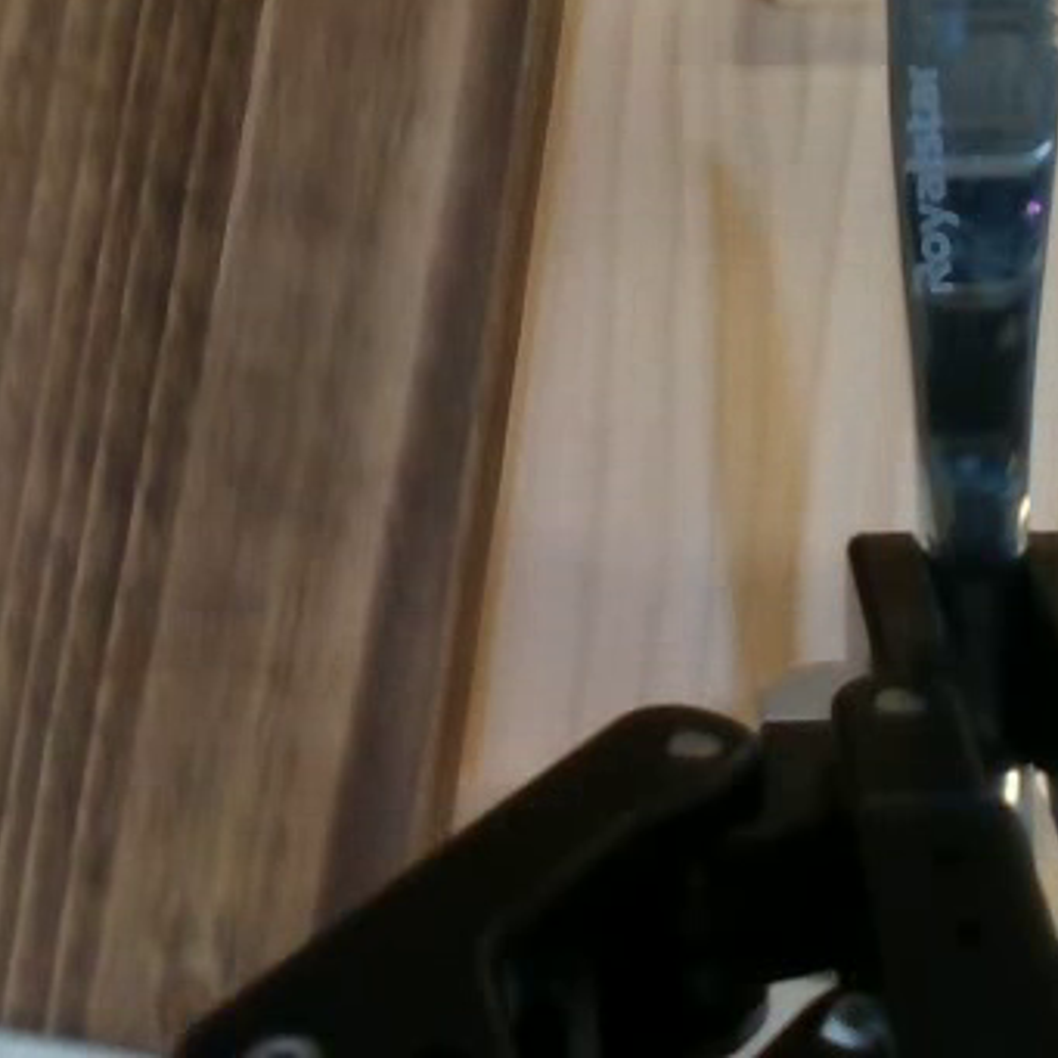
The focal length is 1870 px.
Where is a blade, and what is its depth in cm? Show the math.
Position in the image: (975, 57)
Opposite edges: (890, 65), (1055, 60)
Size in the image = sqrt((1055 - 890)^2 + (65 - 60)^2) = 165 px
Real size ≈ 1.3 cm
Distance from the camera = focal length * real size / size in the image = 1870 * 1.3 / 165 = 14.7 cm
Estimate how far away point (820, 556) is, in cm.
39.5
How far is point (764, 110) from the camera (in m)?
0.421
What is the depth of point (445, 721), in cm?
29.7
